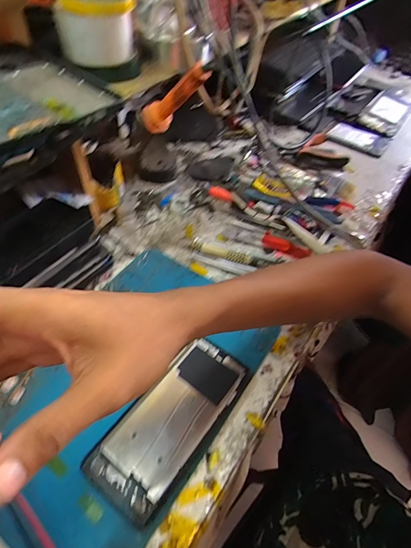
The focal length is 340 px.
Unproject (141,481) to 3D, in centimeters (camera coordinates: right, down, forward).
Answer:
(-5.3, 17.0, 27.6)

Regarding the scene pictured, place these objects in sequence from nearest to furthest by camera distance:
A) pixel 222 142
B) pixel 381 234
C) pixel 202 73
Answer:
pixel 202 73, pixel 222 142, pixel 381 234

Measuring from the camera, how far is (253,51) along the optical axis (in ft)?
1.921

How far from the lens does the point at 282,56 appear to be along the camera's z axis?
2.646ft

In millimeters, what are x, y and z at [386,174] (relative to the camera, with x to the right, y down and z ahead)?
(306, -169, 572)

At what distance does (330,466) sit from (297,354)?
0.319 metres

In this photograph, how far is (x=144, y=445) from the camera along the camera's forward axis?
293 mm

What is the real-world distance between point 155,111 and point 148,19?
13.2 centimetres

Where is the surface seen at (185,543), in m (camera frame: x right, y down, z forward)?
(-0.015, 0.206, 0.257)

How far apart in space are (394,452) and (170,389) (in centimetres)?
107.5

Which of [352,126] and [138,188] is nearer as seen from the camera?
[138,188]

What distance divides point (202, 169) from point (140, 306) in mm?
410

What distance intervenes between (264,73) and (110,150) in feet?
1.092

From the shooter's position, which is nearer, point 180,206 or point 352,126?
point 180,206

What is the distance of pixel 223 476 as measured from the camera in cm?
28.5

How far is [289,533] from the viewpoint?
0.438 meters

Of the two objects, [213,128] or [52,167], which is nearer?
[52,167]

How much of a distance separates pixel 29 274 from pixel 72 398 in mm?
223

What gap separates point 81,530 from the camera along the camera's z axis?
258mm

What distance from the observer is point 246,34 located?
1.896 ft

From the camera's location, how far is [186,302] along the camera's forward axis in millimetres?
210

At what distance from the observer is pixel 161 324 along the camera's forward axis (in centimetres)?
19.2

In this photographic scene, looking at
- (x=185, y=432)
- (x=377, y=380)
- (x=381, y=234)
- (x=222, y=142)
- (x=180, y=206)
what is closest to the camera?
(x=185, y=432)
